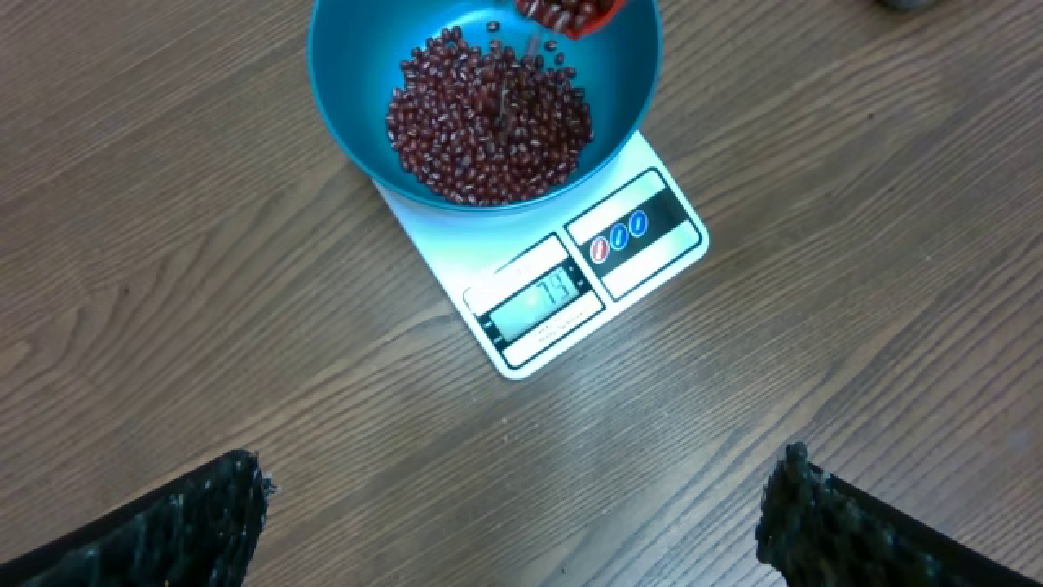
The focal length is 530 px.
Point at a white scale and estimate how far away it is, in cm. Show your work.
Position in the image: (545, 268)
Opposite edges: (443, 286), (650, 150)
Size in the image = √((650 - 443)² + (286 - 150)²) = 248 px
Real size ≈ 15.0 cm
Depth = focal length × real size / size in the image = 530 × 15.0 / 248 = 32.1 cm
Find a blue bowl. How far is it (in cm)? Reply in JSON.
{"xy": [364, 38], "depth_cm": 28.4}
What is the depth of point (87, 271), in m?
0.339
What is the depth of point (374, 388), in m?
0.326
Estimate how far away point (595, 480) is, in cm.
31.8
